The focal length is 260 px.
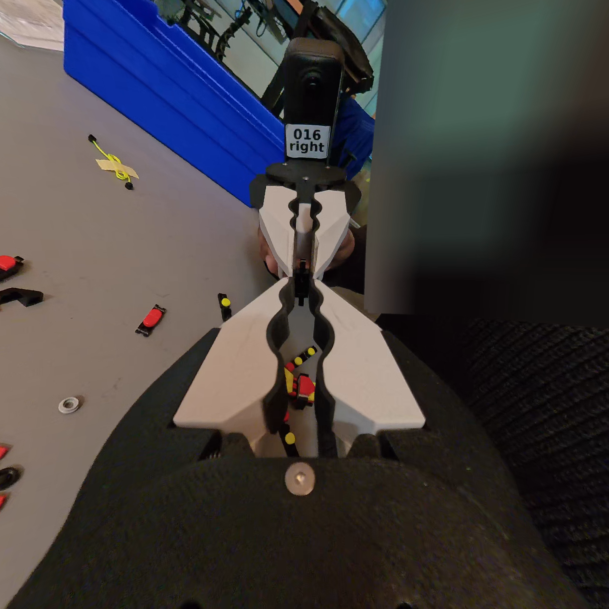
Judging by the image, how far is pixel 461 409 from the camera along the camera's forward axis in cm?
6.8

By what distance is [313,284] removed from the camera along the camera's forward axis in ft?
0.411

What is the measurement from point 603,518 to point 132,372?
9.40 inches

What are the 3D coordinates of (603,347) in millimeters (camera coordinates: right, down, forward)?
(141, 20, 120)

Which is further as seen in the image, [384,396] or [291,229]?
[291,229]

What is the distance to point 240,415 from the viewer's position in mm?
65

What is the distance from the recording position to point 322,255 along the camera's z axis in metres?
0.150

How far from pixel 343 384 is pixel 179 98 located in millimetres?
412

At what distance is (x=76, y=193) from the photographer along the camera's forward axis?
0.215 metres

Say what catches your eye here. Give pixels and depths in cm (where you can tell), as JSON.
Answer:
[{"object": "grey ring", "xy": [69, 404]}, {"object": "dark knit sleeve", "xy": [527, 428], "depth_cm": 13.7}, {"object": "blue bin", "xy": [164, 82], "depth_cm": 31.2}, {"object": "yellow cord", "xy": [115, 164]}]

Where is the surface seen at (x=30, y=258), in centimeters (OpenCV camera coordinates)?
(-17.4, -2.9, 16.2)

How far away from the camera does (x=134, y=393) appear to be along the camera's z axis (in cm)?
15.4

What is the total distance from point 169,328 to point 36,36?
1.434 ft

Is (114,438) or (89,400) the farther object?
(89,400)

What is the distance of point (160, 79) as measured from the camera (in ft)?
1.016

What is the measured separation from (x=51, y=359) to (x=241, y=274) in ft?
0.588

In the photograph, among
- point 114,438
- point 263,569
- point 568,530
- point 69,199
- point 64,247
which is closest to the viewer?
point 263,569

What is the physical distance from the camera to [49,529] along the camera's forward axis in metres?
0.105
